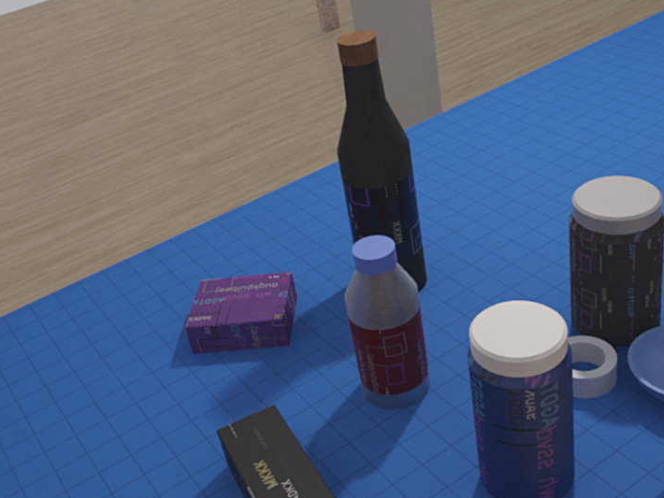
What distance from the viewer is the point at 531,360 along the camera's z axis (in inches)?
19.23

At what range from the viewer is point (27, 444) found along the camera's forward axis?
68.7cm

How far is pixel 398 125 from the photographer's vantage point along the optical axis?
699 mm

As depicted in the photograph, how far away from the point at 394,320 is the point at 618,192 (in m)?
0.189

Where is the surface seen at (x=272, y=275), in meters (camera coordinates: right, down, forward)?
(-0.053, 0.023, 0.776)

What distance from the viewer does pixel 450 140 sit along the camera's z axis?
1002 millimetres

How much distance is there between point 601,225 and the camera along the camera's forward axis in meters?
0.613

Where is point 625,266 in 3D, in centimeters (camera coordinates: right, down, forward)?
(20.9, 1.3, 62.3)

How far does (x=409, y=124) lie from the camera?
238.2 cm

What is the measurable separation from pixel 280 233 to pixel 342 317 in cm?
16.7

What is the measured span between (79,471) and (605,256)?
417mm

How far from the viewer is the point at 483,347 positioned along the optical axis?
0.502 m

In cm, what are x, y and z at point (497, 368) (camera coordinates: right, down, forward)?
(9.4, 6.8, 49.8)

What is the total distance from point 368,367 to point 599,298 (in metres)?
0.178

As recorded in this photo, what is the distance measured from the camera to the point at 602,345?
2.120 ft

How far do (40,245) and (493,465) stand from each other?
2135 millimetres

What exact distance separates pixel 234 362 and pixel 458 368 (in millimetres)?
187

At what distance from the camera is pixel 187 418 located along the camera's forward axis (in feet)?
2.236
